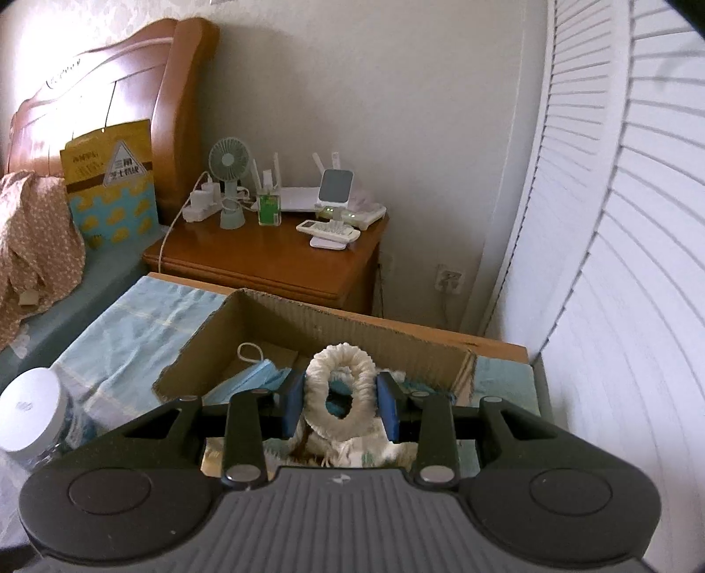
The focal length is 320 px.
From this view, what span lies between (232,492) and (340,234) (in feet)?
2.06

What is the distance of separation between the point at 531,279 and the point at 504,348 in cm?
28.0

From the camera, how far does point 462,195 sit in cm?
76.2

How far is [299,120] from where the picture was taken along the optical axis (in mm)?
770

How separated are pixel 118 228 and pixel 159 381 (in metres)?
0.69

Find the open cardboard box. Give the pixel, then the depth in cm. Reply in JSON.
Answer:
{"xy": [282, 315], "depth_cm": 30.8}

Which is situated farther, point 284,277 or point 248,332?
point 284,277

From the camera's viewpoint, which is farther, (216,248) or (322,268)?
(216,248)

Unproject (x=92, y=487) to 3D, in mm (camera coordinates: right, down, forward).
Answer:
(-45, 34, 40)

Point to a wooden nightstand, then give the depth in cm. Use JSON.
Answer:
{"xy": [273, 260], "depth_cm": 61.5}

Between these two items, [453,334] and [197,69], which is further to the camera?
[197,69]

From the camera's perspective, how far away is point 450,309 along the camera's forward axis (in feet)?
3.15

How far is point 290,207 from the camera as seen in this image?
0.76m

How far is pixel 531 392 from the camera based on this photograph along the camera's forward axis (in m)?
0.30

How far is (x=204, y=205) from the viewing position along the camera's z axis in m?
0.75

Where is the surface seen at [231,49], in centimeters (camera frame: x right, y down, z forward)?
(-30.4, -71.4, 67.9)

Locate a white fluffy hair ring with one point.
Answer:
(320, 388)

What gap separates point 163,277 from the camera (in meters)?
0.46

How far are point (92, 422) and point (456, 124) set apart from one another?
2.857 feet

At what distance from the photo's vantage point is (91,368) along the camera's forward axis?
1.001 ft

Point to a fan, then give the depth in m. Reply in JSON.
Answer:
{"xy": [229, 185], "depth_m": 0.695}
